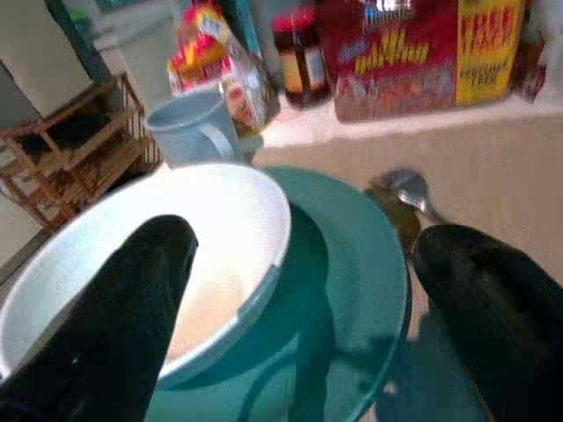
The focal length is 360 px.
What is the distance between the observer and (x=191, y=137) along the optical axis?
0.299 metres

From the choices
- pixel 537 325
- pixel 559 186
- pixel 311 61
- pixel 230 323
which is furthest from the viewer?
pixel 311 61

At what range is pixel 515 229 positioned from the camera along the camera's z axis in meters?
0.217

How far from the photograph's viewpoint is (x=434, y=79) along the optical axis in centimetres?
32.4

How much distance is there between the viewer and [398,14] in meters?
0.304

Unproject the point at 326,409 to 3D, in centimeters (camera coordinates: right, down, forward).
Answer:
(1.9, 8.4, 14.7)

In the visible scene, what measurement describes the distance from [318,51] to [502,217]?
0.264 metres

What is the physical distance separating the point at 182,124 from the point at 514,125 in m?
0.282

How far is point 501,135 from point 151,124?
31.2cm

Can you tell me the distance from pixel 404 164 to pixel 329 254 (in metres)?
0.132

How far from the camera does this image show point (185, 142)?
300 mm

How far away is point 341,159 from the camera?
1.078 ft

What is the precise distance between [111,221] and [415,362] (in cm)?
19.3

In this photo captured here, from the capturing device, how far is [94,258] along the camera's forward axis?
21.9cm

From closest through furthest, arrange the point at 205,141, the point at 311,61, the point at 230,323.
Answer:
the point at 230,323 → the point at 205,141 → the point at 311,61

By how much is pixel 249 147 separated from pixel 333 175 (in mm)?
124

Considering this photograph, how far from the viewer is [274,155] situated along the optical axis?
37.1 centimetres

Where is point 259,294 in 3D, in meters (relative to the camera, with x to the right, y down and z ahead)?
(-0.009, 0.036, 0.146)

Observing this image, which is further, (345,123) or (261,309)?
(345,123)

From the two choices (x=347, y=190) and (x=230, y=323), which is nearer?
(x=230, y=323)

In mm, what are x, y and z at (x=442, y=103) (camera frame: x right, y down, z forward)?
(153, -98, 335)

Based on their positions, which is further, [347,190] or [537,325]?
[347,190]

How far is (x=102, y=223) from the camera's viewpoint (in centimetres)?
22.6
